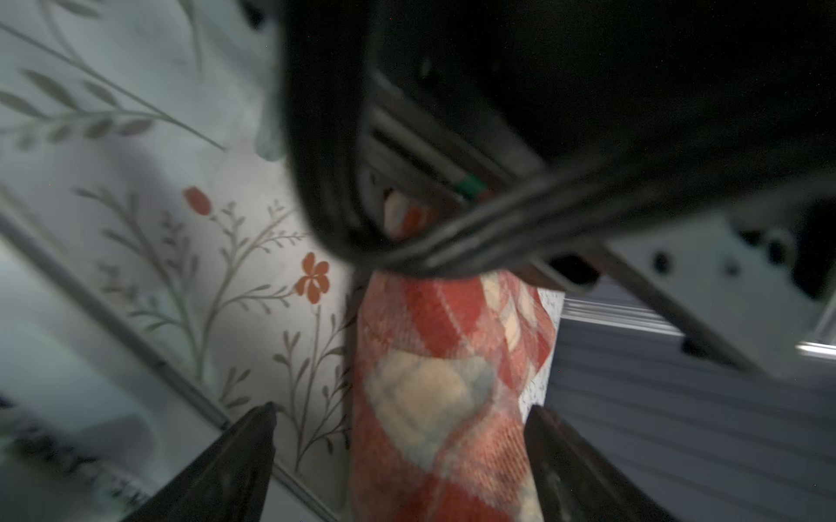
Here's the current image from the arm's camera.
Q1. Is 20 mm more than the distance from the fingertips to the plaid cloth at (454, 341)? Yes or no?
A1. no

